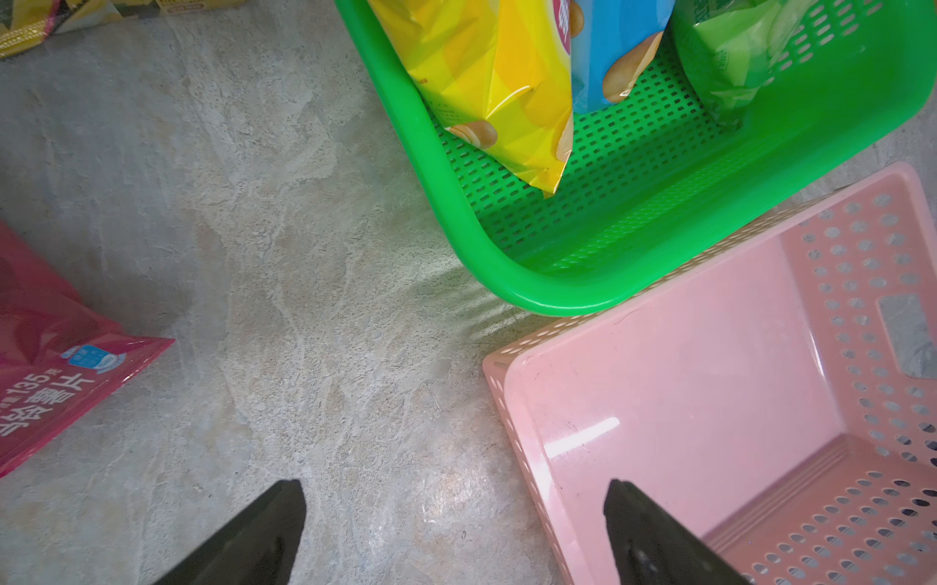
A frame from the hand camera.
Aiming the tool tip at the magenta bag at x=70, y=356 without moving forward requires 0.169 meters to the left and 0.005 meters up.
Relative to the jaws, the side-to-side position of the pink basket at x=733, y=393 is 0.239 meters to the right.
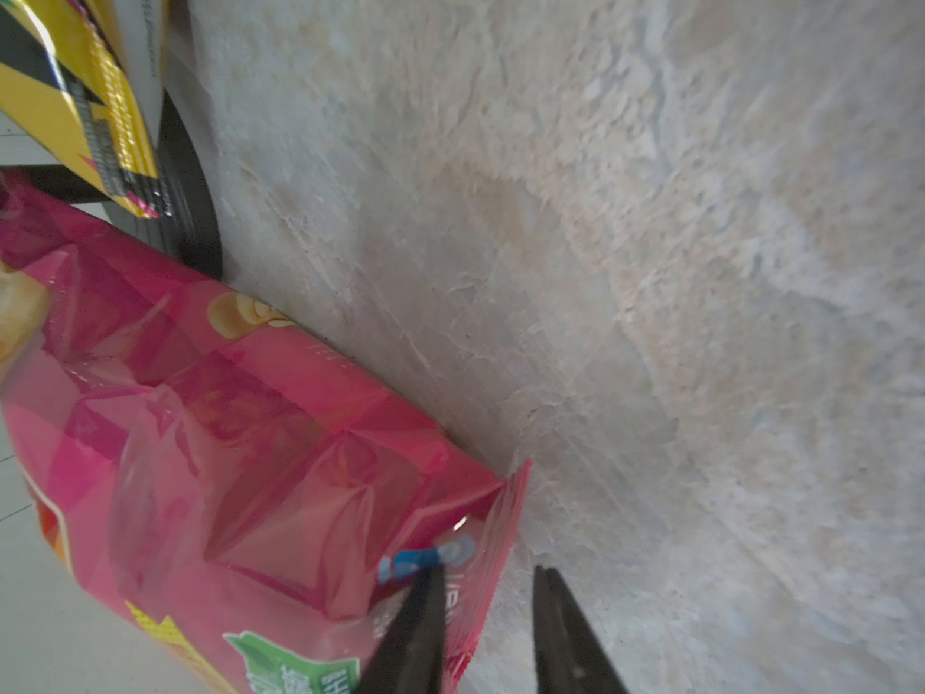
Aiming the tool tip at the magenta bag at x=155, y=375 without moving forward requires 0.104 meters to the left and 0.028 meters up.
